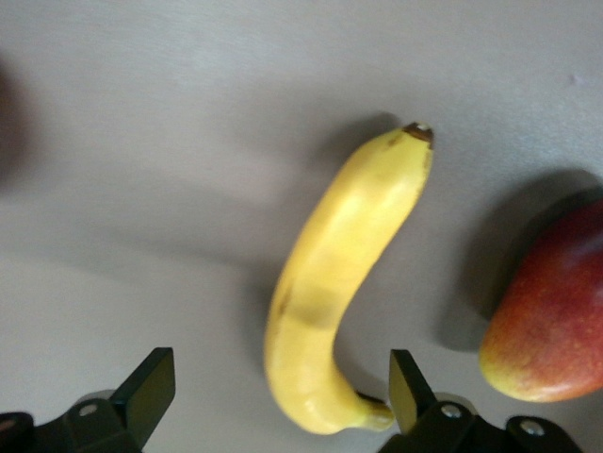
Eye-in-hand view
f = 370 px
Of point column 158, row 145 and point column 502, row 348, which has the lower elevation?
point column 158, row 145
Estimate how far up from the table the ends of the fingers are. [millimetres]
58 mm
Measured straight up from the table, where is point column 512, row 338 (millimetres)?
36 mm
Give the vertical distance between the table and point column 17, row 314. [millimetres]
0 mm
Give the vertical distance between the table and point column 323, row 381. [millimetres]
35 mm
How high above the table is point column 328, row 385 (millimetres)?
33 mm
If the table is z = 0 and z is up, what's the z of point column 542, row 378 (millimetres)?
47 mm
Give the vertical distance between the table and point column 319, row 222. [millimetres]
30 mm
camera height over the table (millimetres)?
187 mm
